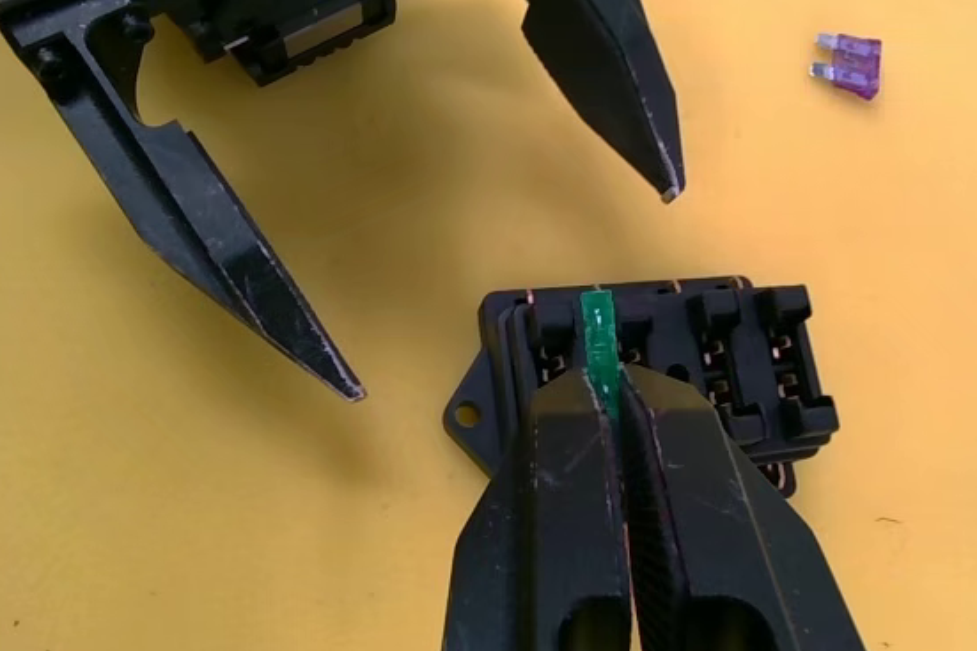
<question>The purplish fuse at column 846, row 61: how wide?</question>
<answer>1.8 cm</answer>
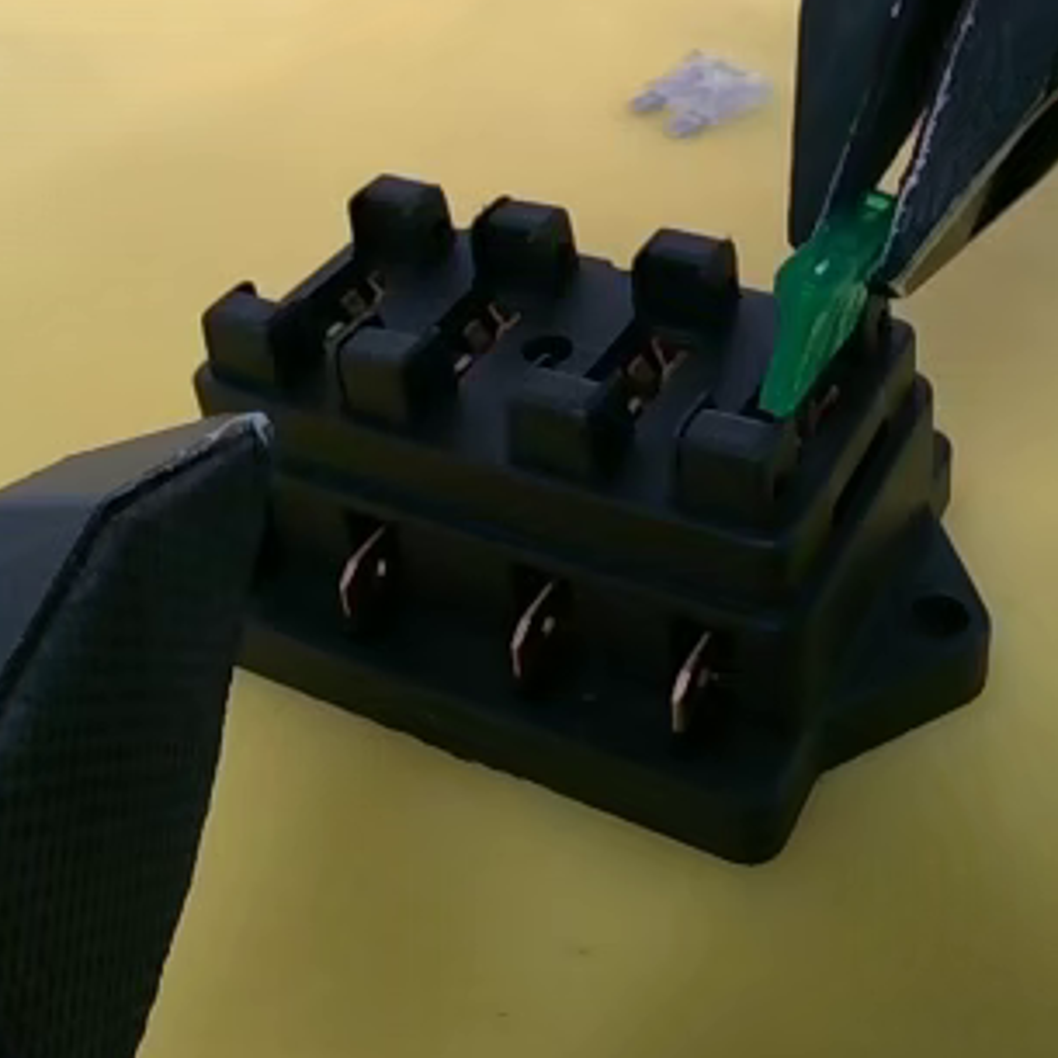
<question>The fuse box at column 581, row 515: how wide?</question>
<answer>5.3 cm</answer>
